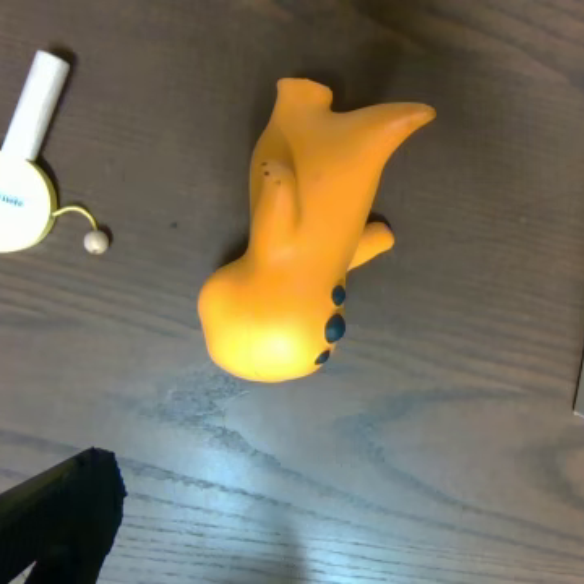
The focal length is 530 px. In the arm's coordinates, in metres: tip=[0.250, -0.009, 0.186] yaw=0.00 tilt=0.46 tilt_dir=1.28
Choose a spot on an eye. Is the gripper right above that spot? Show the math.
Eye: at (334, 325)
Going straight down, the gripper lands at: (316, 363)
Error right in the image ~ 0.008 m
Error up in the image ~ 0.018 m
Image right, in the arm's axes = (cos(yaw), sin(yaw)) = (cos(0.00), sin(0.00)) = (1.000, 0.000)
Image up, in the arm's axes = (-sin(yaw), cos(yaw)) = (0.000, 1.000)
Move = error right * image right + error up * image up = 0.008 * (1.000, 0.000) + 0.018 * (0.000, 1.000) = (0.008, 0.018) m
Target = tip + move = (0.250, -0.009) + (0.008, 0.018) = (0.258, 0.009) m
Distance to move = sqrt(0.008**2 + 0.018**2) = 0.01970 m
Lined up (within 0.02 m)? 0.01970 < 0.02, so yes
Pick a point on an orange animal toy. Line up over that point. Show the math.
Orange animal toy: at (273, 294)
Going straight down, the gripper lands at: (316, 363)
Error right in the image ~ -0.018 m
Error up in the image ~ 0.031 m
Image right, in the arm's axes = (cos(yaw), sin(yaw)) = (cos(0.00), sin(0.00)) = (1.000, 0.000)
Image up, in the arm's axes = (-sin(yaw), cos(yaw)) = (0.000, 1.000)
Move = error right * image right + error up * image up = -0.018 * (1.000, 0.000) + 0.031 * (0.000, 1.000) = (-0.018, 0.031) m
Target = tip + move = (0.250, -0.009) + (-0.018, 0.031) = (0.232, 0.022) m
Distance to move = sqrt((-0.018)**2 + 0.031**2) = 0.036 m
Lined up already (within 0.02 m)? 0.036 >= 0.02, so no
